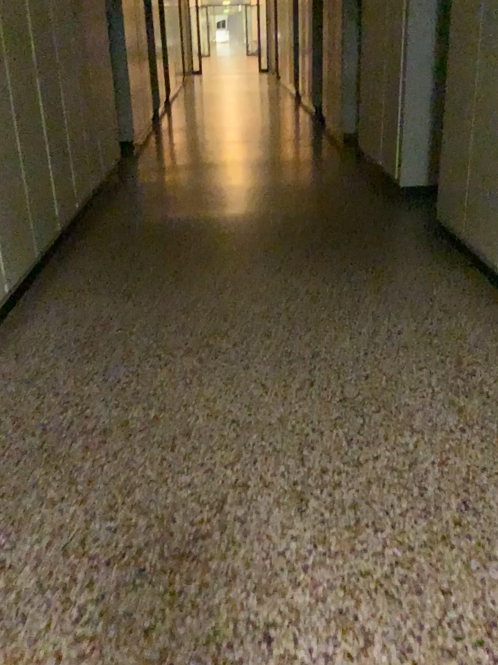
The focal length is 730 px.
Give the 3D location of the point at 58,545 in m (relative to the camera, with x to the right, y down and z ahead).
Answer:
(-0.56, 0.62, 2.14)

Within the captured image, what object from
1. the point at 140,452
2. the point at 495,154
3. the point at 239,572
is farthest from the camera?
the point at 495,154

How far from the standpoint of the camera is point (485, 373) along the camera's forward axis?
3036 mm

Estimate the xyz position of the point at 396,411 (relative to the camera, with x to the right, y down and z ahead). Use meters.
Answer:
(0.57, 0.30, 2.79)

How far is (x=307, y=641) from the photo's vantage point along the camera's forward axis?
1767mm

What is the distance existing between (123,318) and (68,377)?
2.22ft

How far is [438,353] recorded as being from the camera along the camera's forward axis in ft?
10.6

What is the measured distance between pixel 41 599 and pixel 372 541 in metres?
0.92

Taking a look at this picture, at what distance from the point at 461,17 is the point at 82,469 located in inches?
133

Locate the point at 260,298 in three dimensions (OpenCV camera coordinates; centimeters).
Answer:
(6, -19, 400)

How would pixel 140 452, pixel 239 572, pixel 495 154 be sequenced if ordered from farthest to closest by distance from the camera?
pixel 495 154, pixel 140 452, pixel 239 572

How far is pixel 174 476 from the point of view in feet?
8.07

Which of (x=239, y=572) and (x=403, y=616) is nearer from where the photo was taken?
(x=403, y=616)

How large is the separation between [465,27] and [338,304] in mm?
1806

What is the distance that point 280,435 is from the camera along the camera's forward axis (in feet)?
8.79

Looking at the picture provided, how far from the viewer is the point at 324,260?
457 cm

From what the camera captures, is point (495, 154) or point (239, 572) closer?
point (239, 572)

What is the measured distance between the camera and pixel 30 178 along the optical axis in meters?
4.22

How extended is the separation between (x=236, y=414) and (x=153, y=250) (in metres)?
2.34

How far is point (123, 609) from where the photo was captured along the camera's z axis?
1.89m

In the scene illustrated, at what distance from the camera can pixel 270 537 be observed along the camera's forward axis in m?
2.13

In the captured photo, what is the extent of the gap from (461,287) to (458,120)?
1.07m
